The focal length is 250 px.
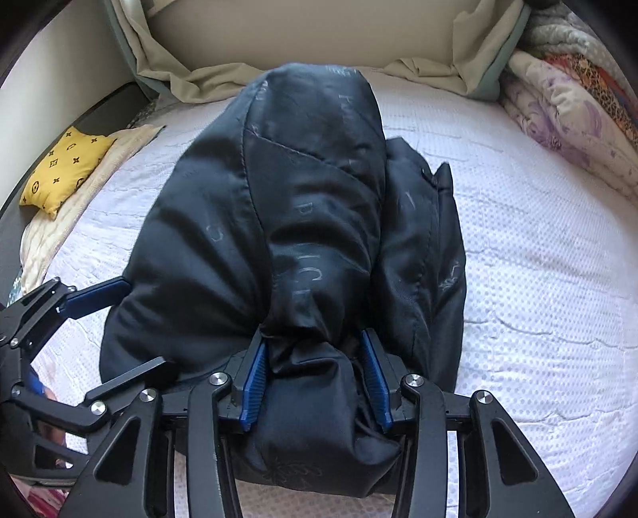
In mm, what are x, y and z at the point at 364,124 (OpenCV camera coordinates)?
(31, -92, 131)

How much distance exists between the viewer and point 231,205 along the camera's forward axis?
0.120m

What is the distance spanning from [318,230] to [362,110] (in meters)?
0.095

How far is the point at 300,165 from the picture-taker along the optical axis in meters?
0.121

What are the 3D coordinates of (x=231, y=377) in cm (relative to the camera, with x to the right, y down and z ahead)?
(-3.0, 3.7, 7.8)

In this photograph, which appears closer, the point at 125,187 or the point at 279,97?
the point at 279,97

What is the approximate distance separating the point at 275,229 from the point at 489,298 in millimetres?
203

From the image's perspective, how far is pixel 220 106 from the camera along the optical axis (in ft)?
1.786

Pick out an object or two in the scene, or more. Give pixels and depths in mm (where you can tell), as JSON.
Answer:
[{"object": "yellow patterned cushion", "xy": [64, 171]}, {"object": "beige cloth", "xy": [199, 80], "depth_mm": 569}, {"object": "jacket", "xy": [311, 223], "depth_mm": 110}]

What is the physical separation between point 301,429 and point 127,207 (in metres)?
0.541

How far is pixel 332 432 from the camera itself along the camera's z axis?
0.068 metres

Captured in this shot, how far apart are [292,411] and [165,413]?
0.045 meters

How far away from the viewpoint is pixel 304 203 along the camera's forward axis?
4.47 inches

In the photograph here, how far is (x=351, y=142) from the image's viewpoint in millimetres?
125

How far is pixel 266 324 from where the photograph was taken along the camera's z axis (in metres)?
0.102

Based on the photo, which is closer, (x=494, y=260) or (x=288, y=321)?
(x=288, y=321)

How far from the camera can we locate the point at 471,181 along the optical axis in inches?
10.39

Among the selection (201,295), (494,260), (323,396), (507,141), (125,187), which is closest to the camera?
(323,396)
